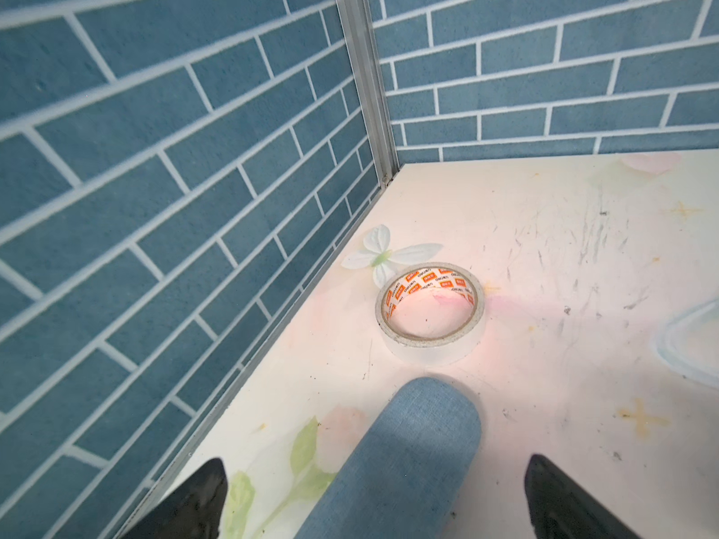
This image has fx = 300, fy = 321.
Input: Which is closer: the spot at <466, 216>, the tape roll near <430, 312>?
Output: the tape roll near <430, 312>
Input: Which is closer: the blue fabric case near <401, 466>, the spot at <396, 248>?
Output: the blue fabric case near <401, 466>
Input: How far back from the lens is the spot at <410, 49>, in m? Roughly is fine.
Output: 0.46 m
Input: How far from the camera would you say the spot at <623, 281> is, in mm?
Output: 241 mm
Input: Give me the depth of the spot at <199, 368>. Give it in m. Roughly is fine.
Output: 0.31 m
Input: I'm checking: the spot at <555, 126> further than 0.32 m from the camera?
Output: yep
